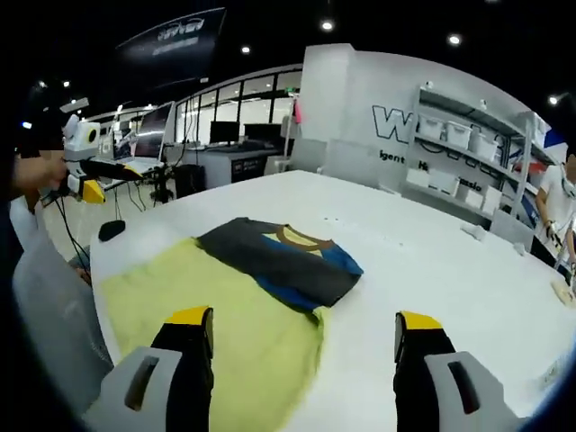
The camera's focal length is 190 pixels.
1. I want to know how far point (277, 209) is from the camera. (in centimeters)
about 58.5 centimeters
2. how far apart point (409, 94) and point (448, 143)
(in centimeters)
about 106.9 centimeters
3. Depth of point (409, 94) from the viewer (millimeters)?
about 1803 millimeters
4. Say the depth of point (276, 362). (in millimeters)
about 178 millimeters
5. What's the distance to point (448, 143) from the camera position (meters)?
about 1.337 meters
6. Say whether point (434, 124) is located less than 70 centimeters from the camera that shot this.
no
